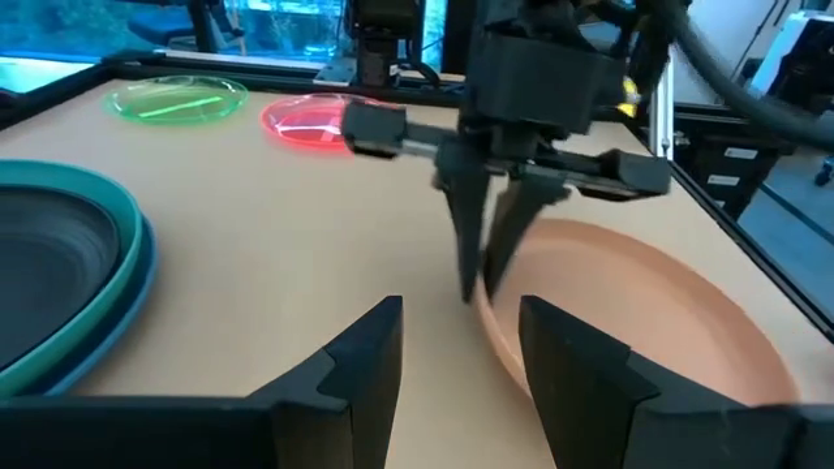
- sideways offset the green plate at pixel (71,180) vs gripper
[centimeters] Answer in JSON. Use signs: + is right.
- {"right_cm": -25.9}
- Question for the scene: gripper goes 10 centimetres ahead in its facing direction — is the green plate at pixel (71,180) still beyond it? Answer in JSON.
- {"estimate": true}
